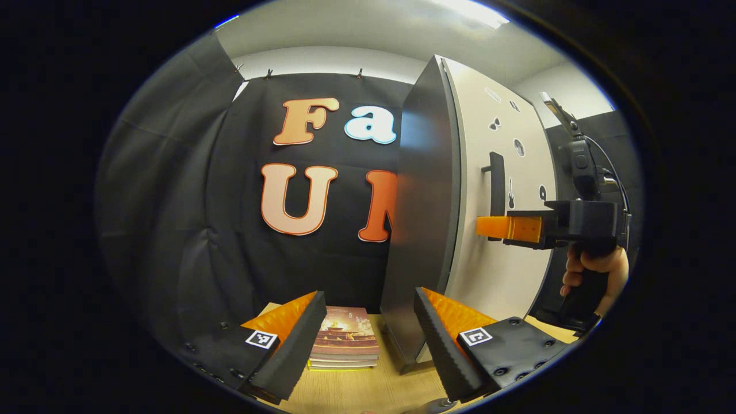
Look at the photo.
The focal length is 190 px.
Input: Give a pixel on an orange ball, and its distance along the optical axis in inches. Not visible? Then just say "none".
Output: none
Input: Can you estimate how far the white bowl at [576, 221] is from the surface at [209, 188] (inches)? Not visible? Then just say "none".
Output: none
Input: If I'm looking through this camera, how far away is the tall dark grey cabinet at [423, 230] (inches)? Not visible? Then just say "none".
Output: 14 inches
